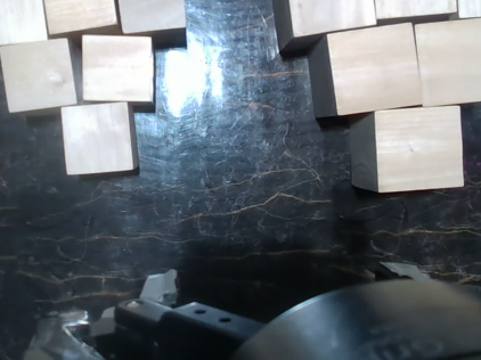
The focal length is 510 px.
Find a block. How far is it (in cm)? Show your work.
Location: (406, 141)
Edge pixels: (404, 110), (409, 190)
Size in pixels = √((409 − 404)² + (190 − 110)²) = 80 px
Physical size ≈ 5.7 cm
Depth = focal length × physical size ÷ size in pixels = 510 × 5.7 ÷ 80 = 36.3 cm
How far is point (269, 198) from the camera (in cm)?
42.6
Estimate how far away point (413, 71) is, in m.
0.365
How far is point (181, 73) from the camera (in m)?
0.423
